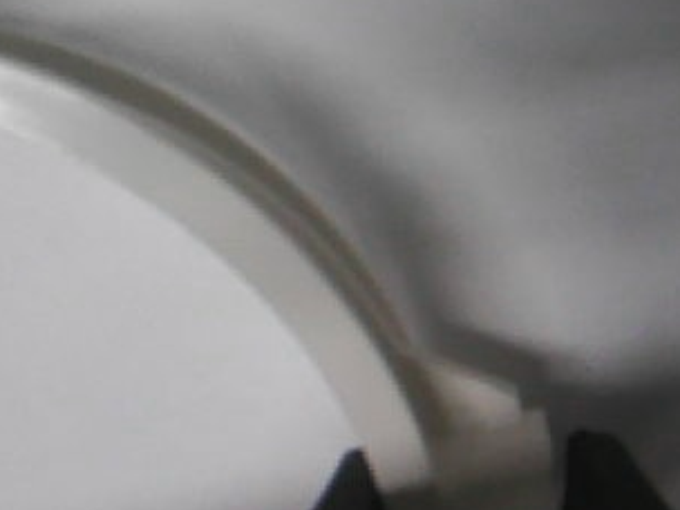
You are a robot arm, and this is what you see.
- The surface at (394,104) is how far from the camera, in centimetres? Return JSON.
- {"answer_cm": 12.9}
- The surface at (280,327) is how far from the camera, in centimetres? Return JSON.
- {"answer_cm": 13.6}
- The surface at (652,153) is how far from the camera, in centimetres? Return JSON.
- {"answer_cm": 12.3}
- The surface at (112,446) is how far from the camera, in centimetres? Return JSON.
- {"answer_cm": 14.3}
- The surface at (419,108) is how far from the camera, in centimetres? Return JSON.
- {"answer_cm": 12.9}
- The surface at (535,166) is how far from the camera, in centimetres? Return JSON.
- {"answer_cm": 12.6}
